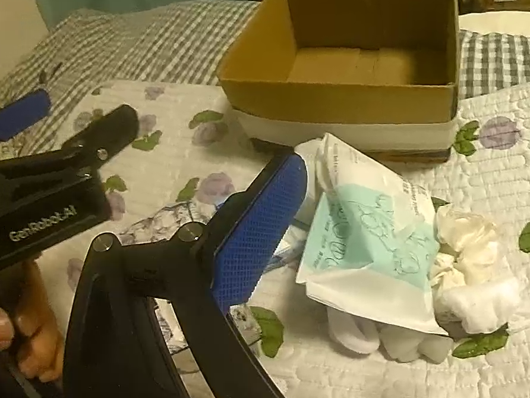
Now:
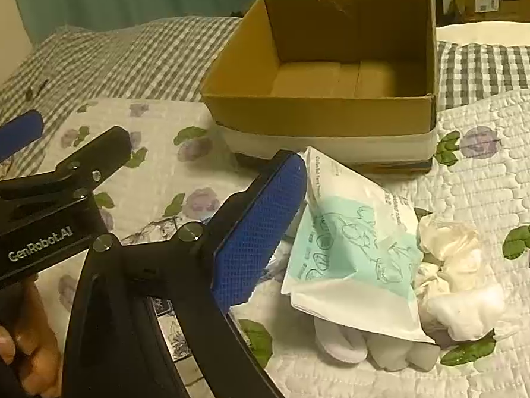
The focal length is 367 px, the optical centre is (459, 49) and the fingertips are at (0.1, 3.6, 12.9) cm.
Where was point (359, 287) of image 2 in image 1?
[374, 277]
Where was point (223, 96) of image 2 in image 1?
[240, 80]
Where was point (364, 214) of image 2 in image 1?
[382, 203]
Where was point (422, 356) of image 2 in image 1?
[434, 347]
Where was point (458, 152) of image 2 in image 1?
[477, 141]
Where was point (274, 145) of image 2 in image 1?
[291, 132]
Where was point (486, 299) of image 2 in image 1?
[501, 292]
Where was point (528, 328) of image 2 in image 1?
out of view
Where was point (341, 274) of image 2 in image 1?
[357, 264]
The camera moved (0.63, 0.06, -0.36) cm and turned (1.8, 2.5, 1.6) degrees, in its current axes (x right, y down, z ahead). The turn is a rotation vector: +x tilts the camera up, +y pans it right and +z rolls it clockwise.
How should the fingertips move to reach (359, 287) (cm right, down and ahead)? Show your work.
Match in image 1: (374, 277)
Lens distortion: too large to triangulate
Depth ≈ 18.2 cm
Right of the camera ≈ -6.1 cm
Down from the camera ≈ 14.4 cm
Offset = (right, down, depth) − fingertips = (-6.1, 14.4, 18.2) − (0.1, 3.6, 12.9) = (-6.2, 10.8, 5.3) cm
Would the fingertips close on that exact spot? no
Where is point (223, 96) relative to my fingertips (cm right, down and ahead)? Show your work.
Match in image 1: (240, 80)
Lens distortion: too large to triangulate
Depth ≈ 26.8 cm
Right of the camera ≈ -20.5 cm
Down from the camera ≈ 4.0 cm
Offset = (right, down, depth) − fingertips = (-20.5, 4.0, 26.8) − (0.1, 3.6, 12.9) = (-20.6, 0.4, 13.9) cm
Would the fingertips close on that exact spot? no
